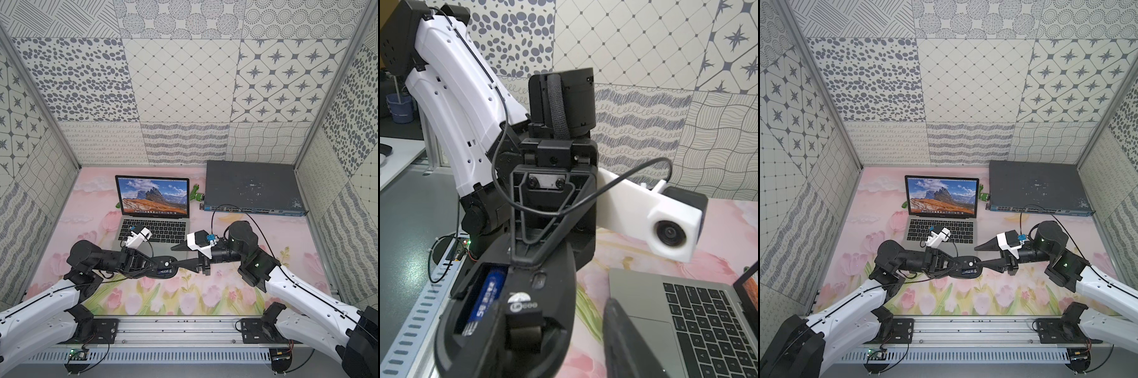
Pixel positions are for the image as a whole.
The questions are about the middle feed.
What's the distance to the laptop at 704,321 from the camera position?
39.0 centimetres

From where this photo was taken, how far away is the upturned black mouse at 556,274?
12.8 centimetres

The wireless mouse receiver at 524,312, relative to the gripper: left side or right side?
left

